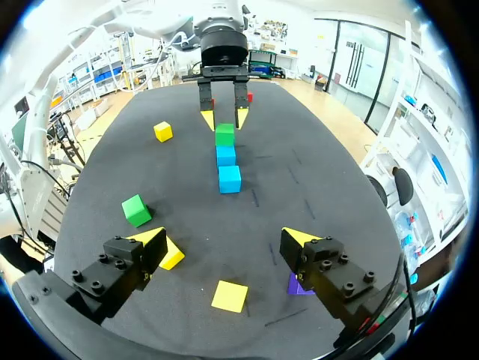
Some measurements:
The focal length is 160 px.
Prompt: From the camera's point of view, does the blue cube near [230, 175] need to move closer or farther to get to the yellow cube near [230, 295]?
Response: closer

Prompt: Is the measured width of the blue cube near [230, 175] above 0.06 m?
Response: no

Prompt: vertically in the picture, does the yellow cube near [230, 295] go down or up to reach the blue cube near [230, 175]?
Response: up

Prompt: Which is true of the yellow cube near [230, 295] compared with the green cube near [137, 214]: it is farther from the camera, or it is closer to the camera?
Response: closer

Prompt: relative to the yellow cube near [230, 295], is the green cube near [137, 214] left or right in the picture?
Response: left

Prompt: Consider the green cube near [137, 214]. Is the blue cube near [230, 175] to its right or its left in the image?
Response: right

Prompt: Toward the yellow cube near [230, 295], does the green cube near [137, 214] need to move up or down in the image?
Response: down

